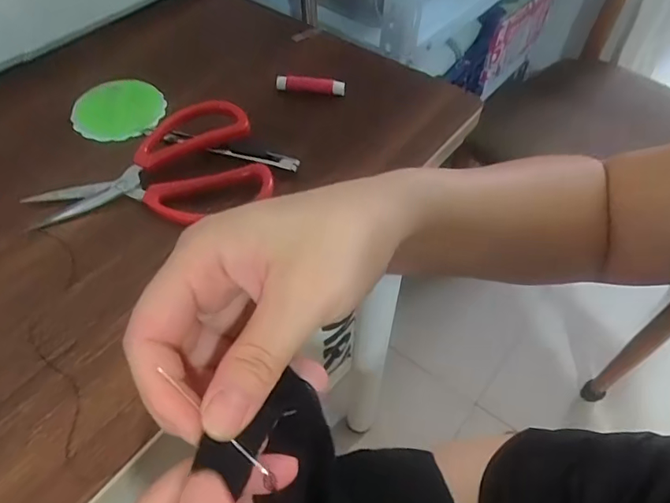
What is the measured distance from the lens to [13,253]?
1.085ft

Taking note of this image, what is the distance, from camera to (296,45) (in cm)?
46.8

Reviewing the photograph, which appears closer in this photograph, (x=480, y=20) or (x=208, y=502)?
(x=208, y=502)

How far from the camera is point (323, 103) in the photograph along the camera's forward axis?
442 millimetres

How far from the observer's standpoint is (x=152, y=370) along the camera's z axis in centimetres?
17.1

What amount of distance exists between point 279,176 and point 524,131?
2.646ft

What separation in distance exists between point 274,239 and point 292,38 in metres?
0.35

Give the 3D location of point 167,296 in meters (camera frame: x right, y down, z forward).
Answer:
(-0.057, 0.015, 0.178)

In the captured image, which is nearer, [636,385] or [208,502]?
[208,502]

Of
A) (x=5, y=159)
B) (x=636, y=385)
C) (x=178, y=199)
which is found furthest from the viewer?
(x=636, y=385)

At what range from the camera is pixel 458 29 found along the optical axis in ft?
2.56

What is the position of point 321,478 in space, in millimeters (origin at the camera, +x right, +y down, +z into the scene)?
(-10, 160, 367)

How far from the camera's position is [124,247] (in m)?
0.34

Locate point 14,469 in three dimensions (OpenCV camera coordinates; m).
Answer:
(-0.154, 0.104, 0.249)

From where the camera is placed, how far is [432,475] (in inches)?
15.54

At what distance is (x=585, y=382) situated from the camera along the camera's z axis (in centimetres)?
100.1

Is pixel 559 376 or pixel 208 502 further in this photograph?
pixel 559 376

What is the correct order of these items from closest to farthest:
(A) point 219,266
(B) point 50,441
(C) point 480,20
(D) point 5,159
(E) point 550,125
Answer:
(A) point 219,266 < (B) point 50,441 < (D) point 5,159 < (C) point 480,20 < (E) point 550,125

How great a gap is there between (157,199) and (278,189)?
0.273 ft

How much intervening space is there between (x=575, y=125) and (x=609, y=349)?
1.488 ft

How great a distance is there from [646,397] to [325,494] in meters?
0.81

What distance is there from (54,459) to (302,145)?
293 millimetres

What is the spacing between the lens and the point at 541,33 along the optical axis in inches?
43.50
